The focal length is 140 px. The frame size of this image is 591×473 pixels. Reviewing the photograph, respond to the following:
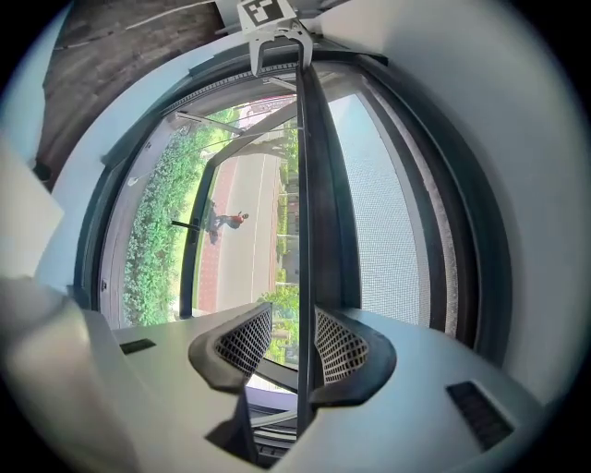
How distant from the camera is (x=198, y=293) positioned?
47.8cm

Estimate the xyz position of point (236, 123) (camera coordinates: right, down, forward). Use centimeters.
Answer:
(-23.0, -45.5, 46.3)

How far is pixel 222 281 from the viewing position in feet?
1.320

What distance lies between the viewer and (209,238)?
0.504 metres

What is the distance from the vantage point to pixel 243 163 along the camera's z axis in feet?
1.714

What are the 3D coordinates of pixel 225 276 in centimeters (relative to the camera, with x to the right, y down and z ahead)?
(-20.7, 13.0, 39.7)

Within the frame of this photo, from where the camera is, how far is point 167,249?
2.890 m

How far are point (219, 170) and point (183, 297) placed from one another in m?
0.615

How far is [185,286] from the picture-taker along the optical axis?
478 millimetres

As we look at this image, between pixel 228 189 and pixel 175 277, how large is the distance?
3995 millimetres

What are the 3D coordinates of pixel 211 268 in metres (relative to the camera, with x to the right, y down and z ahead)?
(-0.287, 0.120, 0.449)

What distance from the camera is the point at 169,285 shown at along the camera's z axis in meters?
2.786

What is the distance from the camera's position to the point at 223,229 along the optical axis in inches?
18.07

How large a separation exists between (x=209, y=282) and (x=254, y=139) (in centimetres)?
58.9

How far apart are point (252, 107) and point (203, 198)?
45.3 centimetres

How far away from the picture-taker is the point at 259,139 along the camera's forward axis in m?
0.497

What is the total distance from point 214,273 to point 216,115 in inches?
23.99
